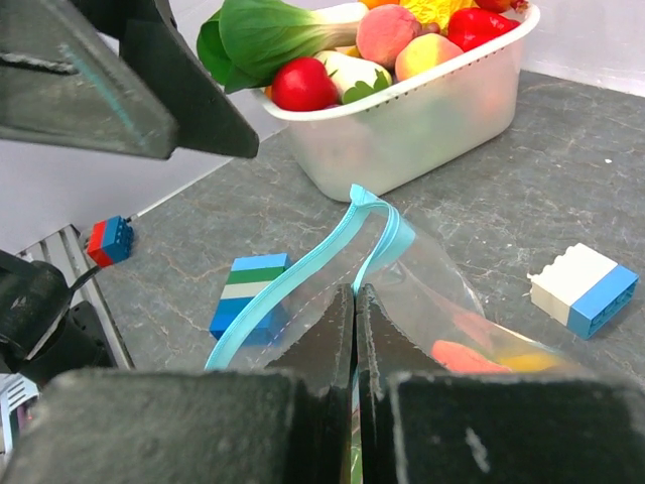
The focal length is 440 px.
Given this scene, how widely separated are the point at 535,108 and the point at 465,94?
183mm

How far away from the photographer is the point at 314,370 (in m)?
0.08

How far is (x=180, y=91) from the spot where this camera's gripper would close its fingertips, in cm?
14.8

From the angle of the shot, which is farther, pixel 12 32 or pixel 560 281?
pixel 560 281

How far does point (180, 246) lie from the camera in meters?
0.60

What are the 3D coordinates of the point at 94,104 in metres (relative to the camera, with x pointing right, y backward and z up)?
(-0.069, -0.138, 0.042)

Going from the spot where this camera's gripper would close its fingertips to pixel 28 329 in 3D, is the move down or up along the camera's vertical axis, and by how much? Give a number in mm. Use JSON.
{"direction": "down", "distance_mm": 57}

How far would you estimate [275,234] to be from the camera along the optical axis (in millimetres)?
563

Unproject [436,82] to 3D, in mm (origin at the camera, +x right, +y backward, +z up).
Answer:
(123, -456, 171)

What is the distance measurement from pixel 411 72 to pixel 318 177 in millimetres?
165

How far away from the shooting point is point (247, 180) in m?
0.67

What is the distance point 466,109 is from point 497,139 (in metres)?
0.10

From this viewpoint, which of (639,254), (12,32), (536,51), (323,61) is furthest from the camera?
(536,51)

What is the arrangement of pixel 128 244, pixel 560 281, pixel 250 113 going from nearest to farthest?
pixel 560 281 < pixel 128 244 < pixel 250 113

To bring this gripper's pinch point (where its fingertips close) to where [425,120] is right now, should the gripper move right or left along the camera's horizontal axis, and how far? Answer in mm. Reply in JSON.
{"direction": "right", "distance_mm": 107}

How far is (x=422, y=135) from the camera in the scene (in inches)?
19.82

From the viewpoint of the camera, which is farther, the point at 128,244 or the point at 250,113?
the point at 250,113

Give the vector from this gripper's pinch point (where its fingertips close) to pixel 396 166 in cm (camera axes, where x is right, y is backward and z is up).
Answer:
(7.9, -37.2, 10.8)

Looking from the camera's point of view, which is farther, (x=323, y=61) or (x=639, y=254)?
(x=323, y=61)

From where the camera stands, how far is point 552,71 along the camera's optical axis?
0.65 meters

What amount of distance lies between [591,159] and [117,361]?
589mm

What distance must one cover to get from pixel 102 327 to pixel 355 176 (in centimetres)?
34.6

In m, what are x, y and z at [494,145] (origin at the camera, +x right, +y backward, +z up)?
(0.231, -0.566, 0.129)

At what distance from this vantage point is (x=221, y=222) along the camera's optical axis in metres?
0.61

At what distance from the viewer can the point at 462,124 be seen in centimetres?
51.7

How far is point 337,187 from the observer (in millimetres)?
538

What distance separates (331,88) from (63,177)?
1.461 feet
